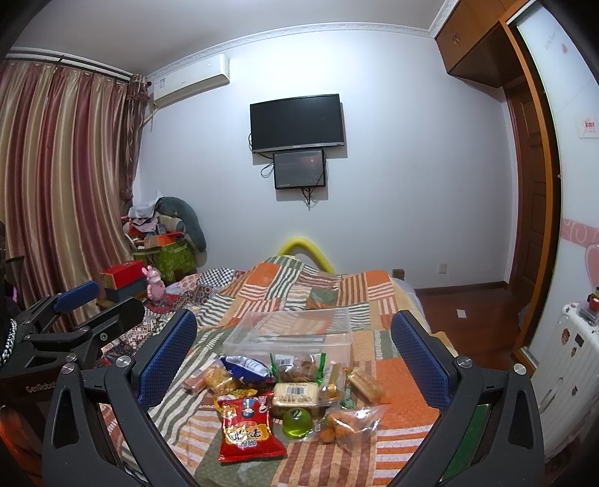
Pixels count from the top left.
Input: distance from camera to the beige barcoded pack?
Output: Approx. 31.6 centimeters.
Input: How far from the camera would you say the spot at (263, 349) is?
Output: Approx. 41.7 centimeters.
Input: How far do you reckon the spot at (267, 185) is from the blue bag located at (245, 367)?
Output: Approx. 163.8 centimeters.
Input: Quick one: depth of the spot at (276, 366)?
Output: Approx. 37.8 centimeters.
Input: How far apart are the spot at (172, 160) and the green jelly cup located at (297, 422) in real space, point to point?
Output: Approx. 231.1 centimeters.
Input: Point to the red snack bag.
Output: (247, 431)
